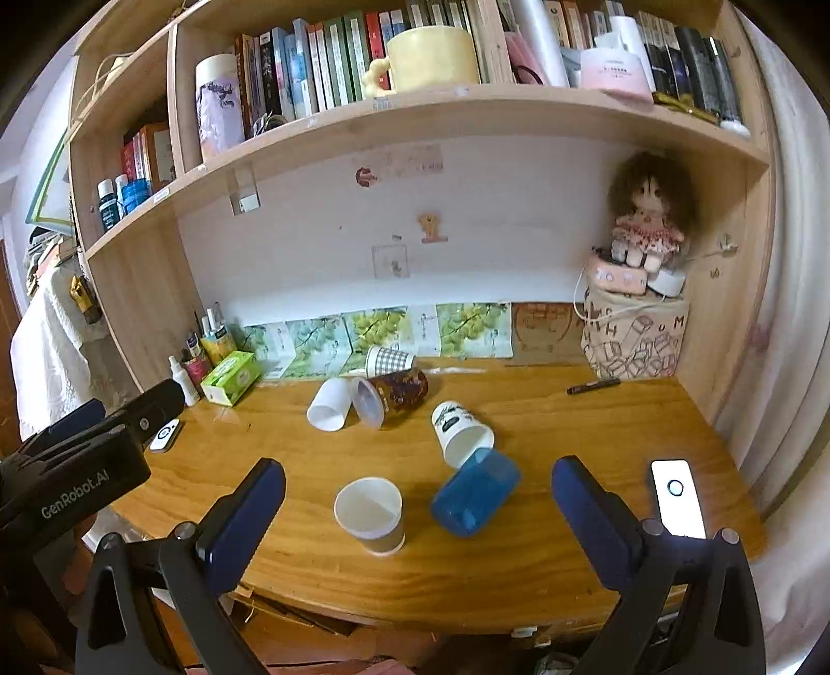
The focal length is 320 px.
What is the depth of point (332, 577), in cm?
30.4
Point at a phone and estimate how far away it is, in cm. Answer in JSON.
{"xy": [677, 499], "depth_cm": 28.8}
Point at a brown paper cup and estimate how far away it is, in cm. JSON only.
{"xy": [370, 514], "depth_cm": 30.7}
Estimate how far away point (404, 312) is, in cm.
66.5
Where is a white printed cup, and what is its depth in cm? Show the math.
Location: (460, 434)
Edges: (438, 442), (477, 418)
Span in the image = √((477 - 438)² + (442 - 418)²) = 46 px
Physical span ≈ 5.9 cm
Depth = focal length · physical span / span in the image = 320 · 5.9 / 46 = 41.0 cm
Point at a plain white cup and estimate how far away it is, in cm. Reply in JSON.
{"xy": [328, 404], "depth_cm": 49.9}
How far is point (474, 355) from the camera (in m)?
0.655
